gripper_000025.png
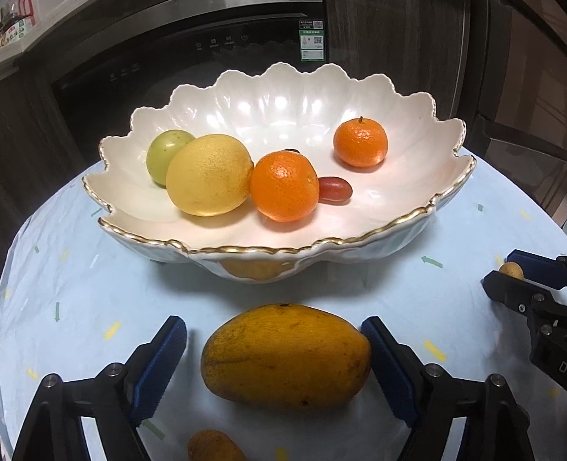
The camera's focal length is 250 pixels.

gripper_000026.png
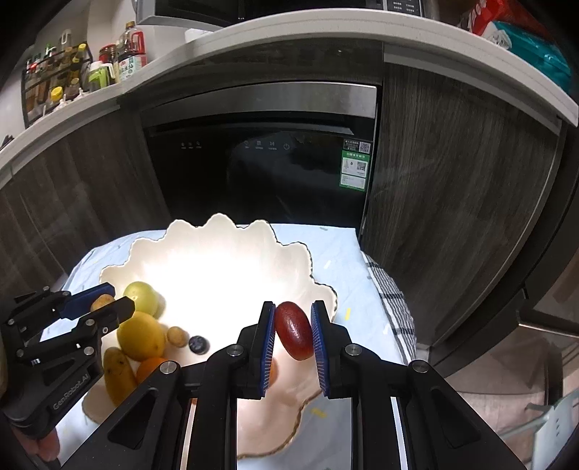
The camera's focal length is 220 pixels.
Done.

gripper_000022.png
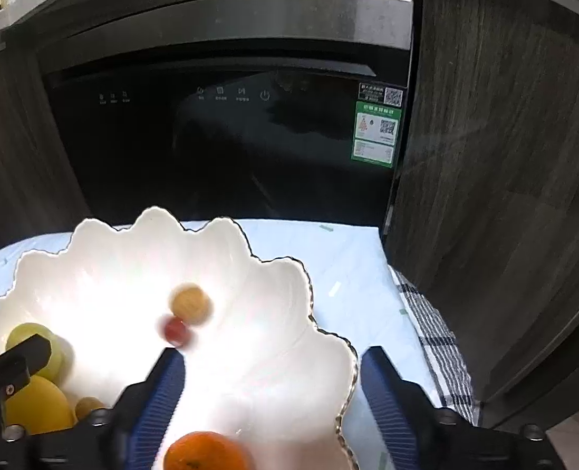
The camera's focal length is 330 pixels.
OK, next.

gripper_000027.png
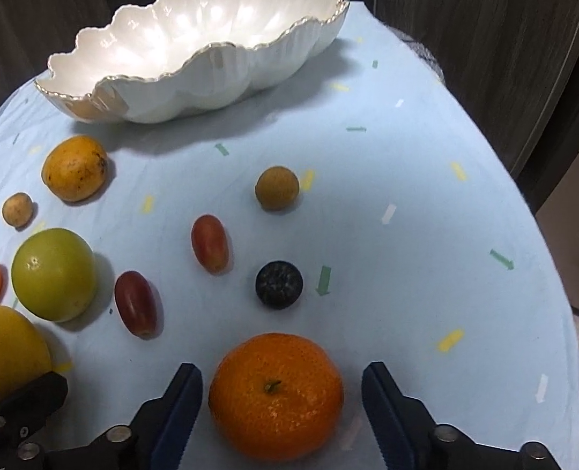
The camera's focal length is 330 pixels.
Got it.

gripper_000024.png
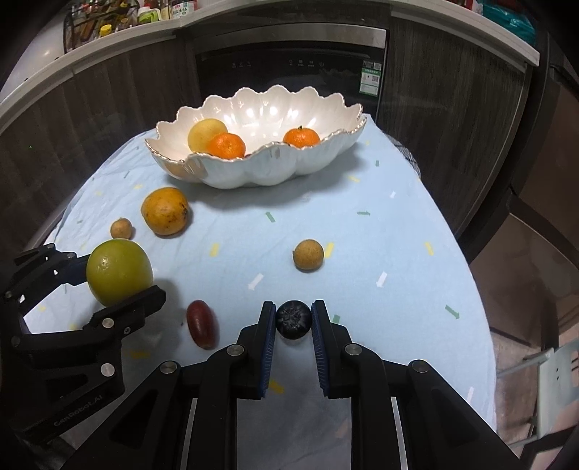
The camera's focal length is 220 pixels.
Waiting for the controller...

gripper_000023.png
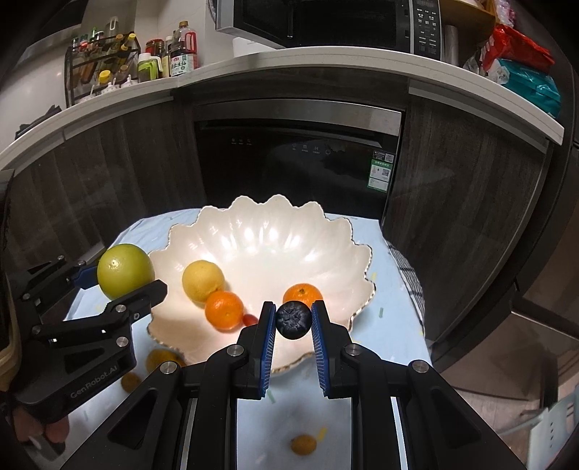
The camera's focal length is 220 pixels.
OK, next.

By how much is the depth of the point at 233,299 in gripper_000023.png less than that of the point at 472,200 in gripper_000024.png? 7.7 inches
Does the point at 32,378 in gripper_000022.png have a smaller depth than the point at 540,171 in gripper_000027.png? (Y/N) Y
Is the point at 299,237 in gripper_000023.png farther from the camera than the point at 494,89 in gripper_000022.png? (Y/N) Y
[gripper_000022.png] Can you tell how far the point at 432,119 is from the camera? 10.9 inches
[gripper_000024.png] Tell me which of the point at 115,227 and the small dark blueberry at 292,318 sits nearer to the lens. the small dark blueberry at 292,318
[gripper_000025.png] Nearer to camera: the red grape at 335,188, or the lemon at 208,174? the lemon
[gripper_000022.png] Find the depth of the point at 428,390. 7.3 inches
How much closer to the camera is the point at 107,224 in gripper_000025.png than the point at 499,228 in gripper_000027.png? 2.9 inches
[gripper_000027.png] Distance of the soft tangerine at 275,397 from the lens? 3.6 inches
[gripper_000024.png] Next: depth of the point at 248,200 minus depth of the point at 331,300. 2.9 inches
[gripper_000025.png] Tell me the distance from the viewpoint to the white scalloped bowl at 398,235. 3.4 inches
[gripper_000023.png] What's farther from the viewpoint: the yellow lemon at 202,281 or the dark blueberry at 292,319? the yellow lemon
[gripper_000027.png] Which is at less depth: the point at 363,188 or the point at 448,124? the point at 363,188
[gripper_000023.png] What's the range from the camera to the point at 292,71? 14.1 inches
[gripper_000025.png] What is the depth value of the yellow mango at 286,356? 3.3 inches
